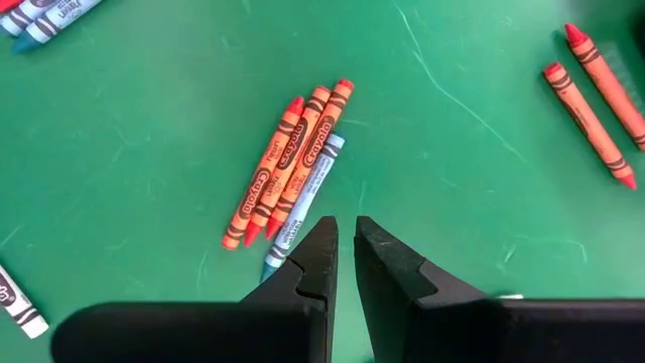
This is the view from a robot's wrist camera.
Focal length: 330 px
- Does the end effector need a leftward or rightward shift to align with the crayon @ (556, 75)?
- Pretty sure it's right.
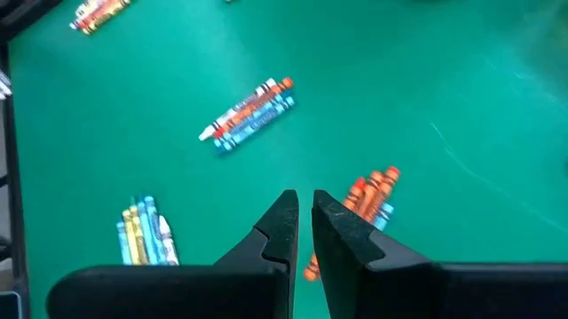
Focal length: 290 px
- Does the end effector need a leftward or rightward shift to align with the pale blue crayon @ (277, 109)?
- Pretty sure it's left.
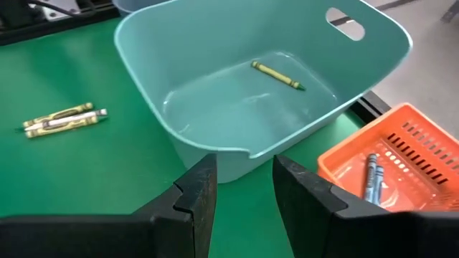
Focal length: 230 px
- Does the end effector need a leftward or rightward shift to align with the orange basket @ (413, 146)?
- Pretty sure it's right.
